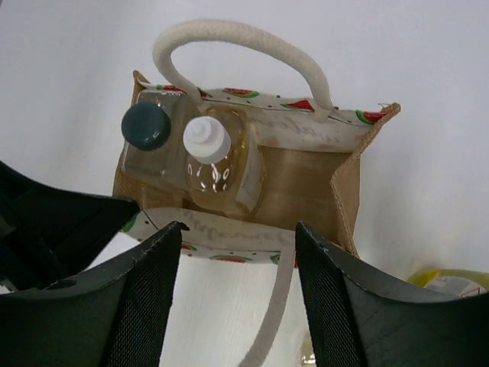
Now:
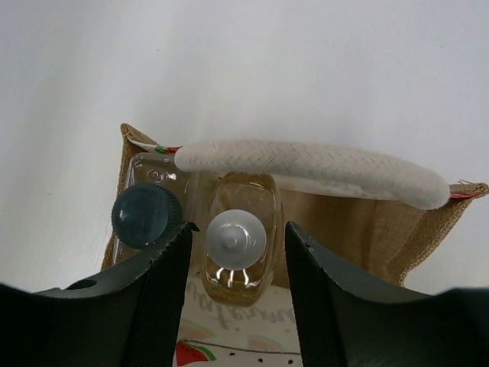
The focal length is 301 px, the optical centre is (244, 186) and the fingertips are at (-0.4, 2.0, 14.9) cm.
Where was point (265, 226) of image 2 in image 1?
[231, 135]
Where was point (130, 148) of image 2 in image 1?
[138, 87]
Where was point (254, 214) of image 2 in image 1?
[221, 123]
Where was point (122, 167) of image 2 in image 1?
[132, 100]
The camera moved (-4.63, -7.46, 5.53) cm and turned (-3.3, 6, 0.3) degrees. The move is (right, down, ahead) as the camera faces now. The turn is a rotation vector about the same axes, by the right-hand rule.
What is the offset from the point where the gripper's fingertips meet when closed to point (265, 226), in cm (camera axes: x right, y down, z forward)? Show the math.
In image 1: (231, 135)
Lens distortion: small
Corrected for the turn = (231, 135) rotated by (3.3, -6, -0.3) degrees = (198, 116)
Shift in y = 116 − 226 = -110 px
Pixels from centre = 116 − 186 = -70 px
Depth = (focal length × move down − pixels from centre × move ahead) / shift = (301 × (-7.46) − (-70) × 5.53) / (-110) = (-2245.46 − (-387.1)) / (-110) = -1858.36 / (-110) = 16.9 cm
Right of the camera = (x − centre x) × depth / focal length = (265 − 244) × 16.9 / 301 = 1.2 cm
Down from the camera = (y − centre y) × depth / focal length = (226 − 186) × 16.9 / 301 = 2.2 cm
Offset = (right, down, depth) − fingertips = (1.2, 2.2, 16.9) − (-0.4, 2.0, 14.9) = (1.6, 0.2, 2.0) cm
Would closing now pinch that exact spot? maybe
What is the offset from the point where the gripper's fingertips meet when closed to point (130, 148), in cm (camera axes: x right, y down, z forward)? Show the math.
In image 1: (138, 87)
Lens distortion: small
Corrected for the turn = (138, 87) rotated by (3.3, -6, -0.3) degrees = (98, 63)
Shift in y = 63 − 148 = -85 px
Pixels from centre = 63 − 186 = -123 px
Depth = (focal length × move down − pixels from centre × move ahead) / shift = (301 × (-7.46) − (-123) × 5.53) / (-85) = (-2245.46 − (-680.19)) / (-85) = -1565.27 / (-85) = 18.4 cm
Right of the camera = (x − centre x) × depth / focal length = (130 − 244) × 18.4 / 301 = -7.0 cm
Down from the camera = (y − centre y) × depth / focal length = (148 − 186) × 18.4 / 301 = -2.3 cm
Offset = (right, down, depth) − fingertips = (-7.0, -2.3, 18.4) − (-0.4, 2.0, 14.9) = (-6.6, -4.3, 3.5) cm
Would closing now pinch that exact spot? no
